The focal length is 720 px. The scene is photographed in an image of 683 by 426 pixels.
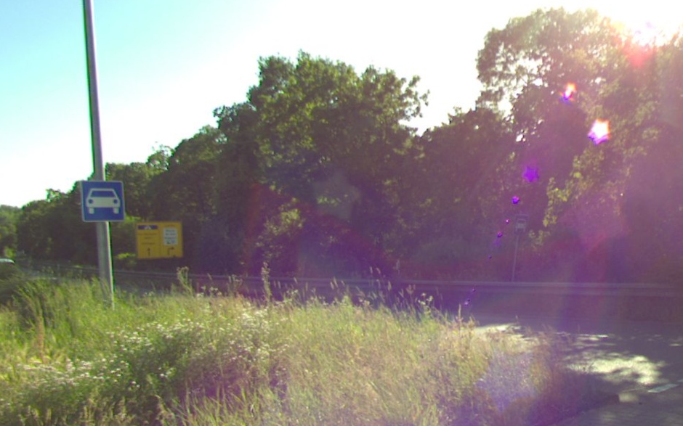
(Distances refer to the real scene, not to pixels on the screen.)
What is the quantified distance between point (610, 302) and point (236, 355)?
41.5 ft

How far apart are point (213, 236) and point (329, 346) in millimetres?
38674

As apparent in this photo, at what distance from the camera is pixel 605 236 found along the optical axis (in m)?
17.6

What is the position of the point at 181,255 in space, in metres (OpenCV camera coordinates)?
(-9.85, 2.70, 48.33)

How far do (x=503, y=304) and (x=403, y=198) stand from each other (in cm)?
966

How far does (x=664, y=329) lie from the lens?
1337 centimetres

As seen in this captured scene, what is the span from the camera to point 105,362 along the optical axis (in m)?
8.30

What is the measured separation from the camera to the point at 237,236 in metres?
44.9

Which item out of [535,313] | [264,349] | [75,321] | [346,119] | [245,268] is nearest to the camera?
[264,349]

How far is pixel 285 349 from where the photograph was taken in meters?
6.96

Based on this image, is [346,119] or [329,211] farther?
[329,211]

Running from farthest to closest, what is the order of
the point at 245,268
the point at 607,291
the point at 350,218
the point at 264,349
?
the point at 245,268, the point at 350,218, the point at 607,291, the point at 264,349

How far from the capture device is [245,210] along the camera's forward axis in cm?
5316

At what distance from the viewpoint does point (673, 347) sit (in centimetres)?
1016

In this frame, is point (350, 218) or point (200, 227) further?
point (200, 227)

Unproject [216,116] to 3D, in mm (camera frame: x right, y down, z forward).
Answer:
(-8319, -6421, 52996)

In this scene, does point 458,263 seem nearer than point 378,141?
Yes

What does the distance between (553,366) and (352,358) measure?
1960 mm

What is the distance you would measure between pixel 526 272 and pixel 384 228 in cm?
1037

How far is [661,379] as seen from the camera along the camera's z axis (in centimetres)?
739

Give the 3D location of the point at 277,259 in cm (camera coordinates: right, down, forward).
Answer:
(-321, 241, 3915)

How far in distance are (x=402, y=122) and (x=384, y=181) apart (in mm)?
4804

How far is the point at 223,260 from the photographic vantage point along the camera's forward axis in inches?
1691
